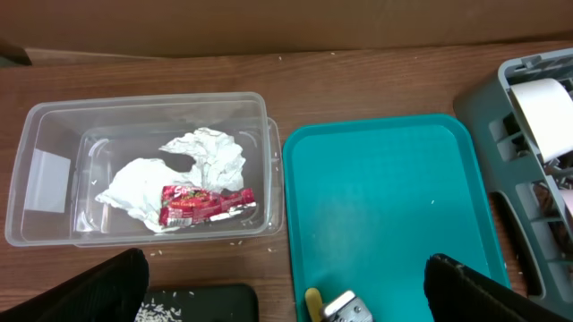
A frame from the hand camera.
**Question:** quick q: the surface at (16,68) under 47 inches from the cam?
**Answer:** Yep

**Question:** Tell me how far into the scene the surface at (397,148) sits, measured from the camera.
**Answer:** 18.6 inches

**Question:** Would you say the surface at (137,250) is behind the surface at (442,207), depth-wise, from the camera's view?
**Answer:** Nope

